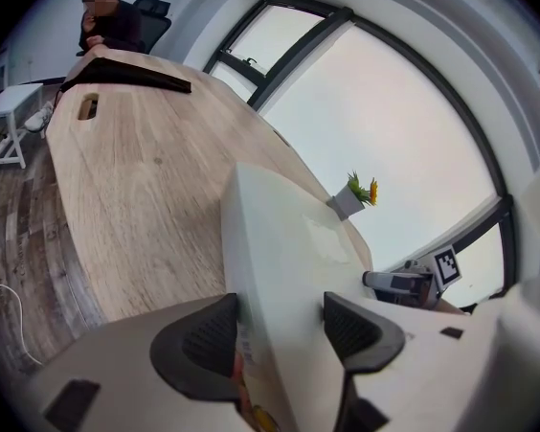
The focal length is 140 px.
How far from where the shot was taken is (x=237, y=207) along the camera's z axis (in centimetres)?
11.2

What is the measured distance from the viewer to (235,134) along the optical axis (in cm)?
34.7

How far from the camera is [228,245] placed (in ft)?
0.370

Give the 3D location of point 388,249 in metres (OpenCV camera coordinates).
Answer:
(0.830, 0.233, 0.817)

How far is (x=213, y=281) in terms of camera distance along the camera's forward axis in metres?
0.125

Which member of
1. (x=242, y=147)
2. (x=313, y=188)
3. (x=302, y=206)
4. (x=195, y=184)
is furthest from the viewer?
(x=313, y=188)

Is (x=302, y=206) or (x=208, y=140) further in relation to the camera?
(x=208, y=140)

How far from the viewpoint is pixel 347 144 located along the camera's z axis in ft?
2.678

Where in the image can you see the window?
[387, 132]

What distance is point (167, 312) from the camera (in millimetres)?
56

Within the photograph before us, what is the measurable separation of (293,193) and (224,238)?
85 millimetres

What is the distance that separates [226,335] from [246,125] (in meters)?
0.545

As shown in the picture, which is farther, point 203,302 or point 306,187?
point 306,187

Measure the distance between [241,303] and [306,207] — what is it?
0.109 m

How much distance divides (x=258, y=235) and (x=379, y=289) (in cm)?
21.0

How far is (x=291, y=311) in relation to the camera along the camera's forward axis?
8.1 centimetres

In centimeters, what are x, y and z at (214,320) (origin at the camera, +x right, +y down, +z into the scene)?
(-2.9, 5.3, 6.2)

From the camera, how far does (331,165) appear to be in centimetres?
91.0
